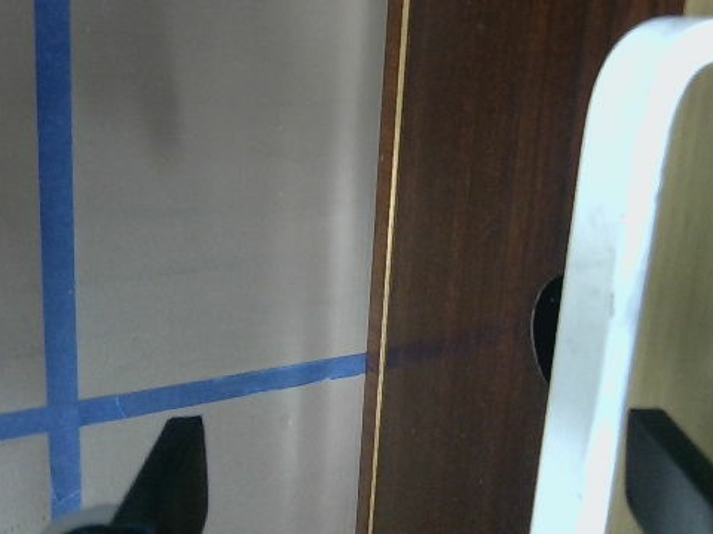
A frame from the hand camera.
**What move in the plane perpendicular to the gripper's axis makes the tool tip face the drawer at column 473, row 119 head-on? Roughly is fine. Answer in a sentence.**
The horizontal and vertical correction to target the drawer is 1 inch to the right and 3 inches up.

**My hand camera: how far up or down to the whitish handle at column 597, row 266 from my aim? Roughly is fine. Answer in a sentence.**
In the gripper's frame, the whitish handle sits relative to its pointing line, up or down, at 2 inches up.

**gripper to the whitish handle: go left or go right? Answer in a sentence.**
Relative to the gripper, the whitish handle is on the right.

**how much further forward from fingertips to the drawer
Roughly is fine. Answer in a sentence.**
Along the tool axis, the drawer sits beyond the tool tip by 3 inches.

**Give me the depth of the whitish handle. Roughly is fine. Tell me briefly.**
The whitish handle is at a depth of 5 inches.

